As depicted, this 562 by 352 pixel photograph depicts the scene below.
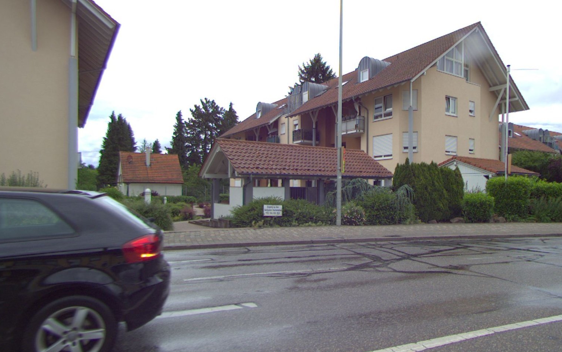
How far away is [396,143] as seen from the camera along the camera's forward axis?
80.6 ft

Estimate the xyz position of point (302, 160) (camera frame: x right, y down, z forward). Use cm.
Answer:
(97, -68, 1637)

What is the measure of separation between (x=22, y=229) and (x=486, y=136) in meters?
32.9

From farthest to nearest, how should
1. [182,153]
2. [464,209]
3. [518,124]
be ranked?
[182,153] → [518,124] → [464,209]

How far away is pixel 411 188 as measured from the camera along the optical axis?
1537cm

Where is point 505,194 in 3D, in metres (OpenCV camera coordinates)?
(10.44, 0.84, 16.21)

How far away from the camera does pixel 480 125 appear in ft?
95.2

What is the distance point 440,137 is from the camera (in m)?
25.3

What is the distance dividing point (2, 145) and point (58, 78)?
3.33 meters

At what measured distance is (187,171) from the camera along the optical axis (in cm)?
6556

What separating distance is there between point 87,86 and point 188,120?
51.6 meters

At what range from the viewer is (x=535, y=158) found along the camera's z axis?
30453 mm

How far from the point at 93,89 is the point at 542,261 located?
27.7 m

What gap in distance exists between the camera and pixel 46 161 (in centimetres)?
1583

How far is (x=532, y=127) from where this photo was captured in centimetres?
5300

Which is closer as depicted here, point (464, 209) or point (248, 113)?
point (464, 209)

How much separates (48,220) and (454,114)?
27851 millimetres

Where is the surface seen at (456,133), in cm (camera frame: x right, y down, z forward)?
(1309, -309, 2628)

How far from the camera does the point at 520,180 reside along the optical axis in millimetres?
16065

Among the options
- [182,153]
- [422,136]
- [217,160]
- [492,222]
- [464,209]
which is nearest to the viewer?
[492,222]

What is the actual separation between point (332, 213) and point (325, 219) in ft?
1.40

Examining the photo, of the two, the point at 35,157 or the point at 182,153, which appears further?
the point at 182,153

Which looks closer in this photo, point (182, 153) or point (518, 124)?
point (518, 124)
